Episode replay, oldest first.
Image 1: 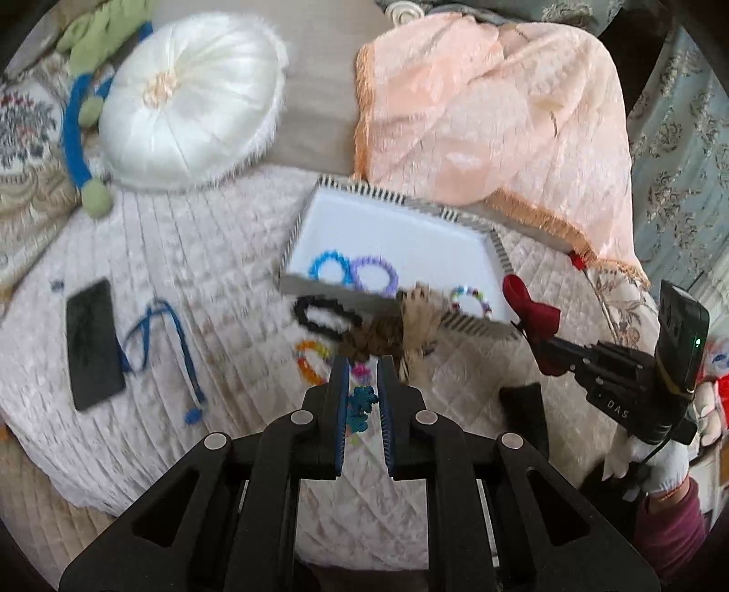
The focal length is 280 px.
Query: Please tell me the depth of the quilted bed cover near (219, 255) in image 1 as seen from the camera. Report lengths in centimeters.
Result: 32.7 centimetres
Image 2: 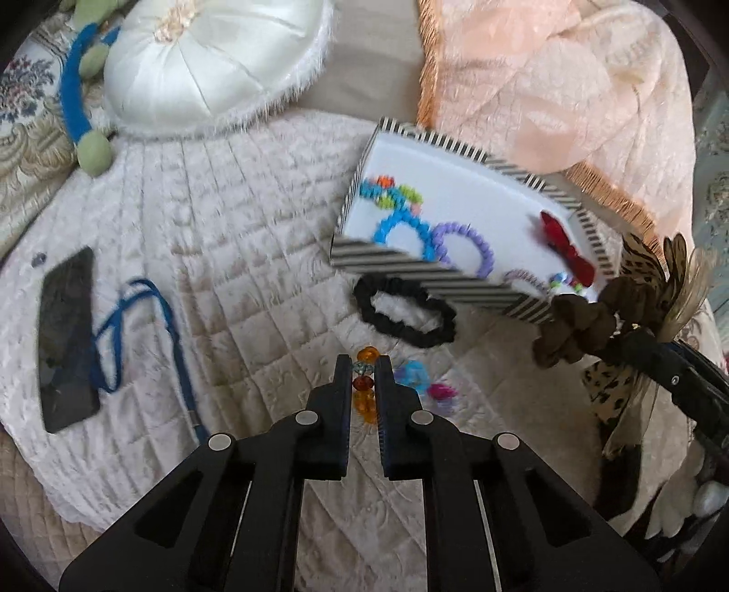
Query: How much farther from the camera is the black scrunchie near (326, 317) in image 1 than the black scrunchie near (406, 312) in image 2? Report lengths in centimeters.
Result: 10.7 centimetres
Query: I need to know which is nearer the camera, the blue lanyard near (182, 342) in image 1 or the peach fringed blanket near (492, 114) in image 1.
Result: the blue lanyard
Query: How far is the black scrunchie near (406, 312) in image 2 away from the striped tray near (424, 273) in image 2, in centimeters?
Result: 3.1 centimetres
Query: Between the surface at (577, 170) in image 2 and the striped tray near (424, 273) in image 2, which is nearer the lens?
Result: the striped tray near (424, 273) in image 2
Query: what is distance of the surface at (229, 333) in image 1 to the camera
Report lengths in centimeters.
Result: 26.6 centimetres
